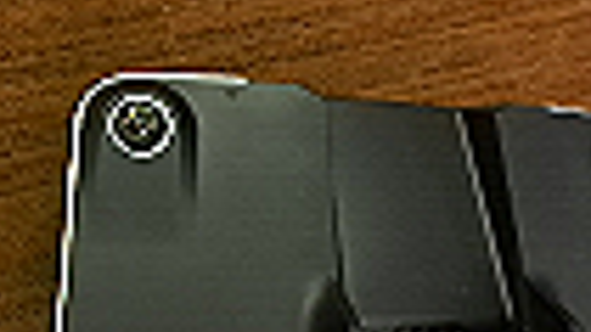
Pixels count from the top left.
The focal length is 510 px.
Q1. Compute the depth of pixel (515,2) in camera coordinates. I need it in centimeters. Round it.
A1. Maybe 94 centimeters.

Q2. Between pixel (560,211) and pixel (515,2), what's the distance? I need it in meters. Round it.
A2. It's about 0.54 meters.

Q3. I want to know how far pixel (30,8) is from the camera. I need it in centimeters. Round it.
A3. Somewhere near 69 centimeters.

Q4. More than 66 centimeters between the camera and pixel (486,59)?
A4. yep

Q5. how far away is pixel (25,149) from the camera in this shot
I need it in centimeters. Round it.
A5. Close to 66 centimeters.

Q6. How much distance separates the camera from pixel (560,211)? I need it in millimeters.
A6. It's roughly 533 millimeters from the lens.

